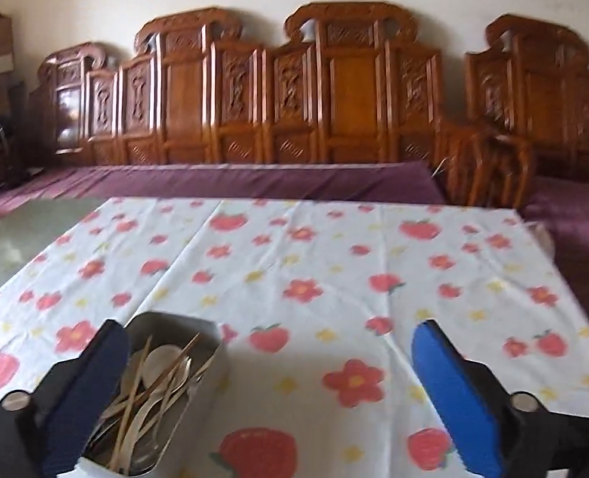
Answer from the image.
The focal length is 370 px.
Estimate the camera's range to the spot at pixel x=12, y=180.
1.483 m

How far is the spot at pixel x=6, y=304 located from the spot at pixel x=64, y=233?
0.266 m

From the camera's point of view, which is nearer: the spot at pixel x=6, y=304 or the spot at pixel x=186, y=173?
the spot at pixel x=6, y=304

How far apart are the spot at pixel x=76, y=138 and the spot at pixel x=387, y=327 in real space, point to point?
1.786 m

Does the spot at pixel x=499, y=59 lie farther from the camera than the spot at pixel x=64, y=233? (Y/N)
Y

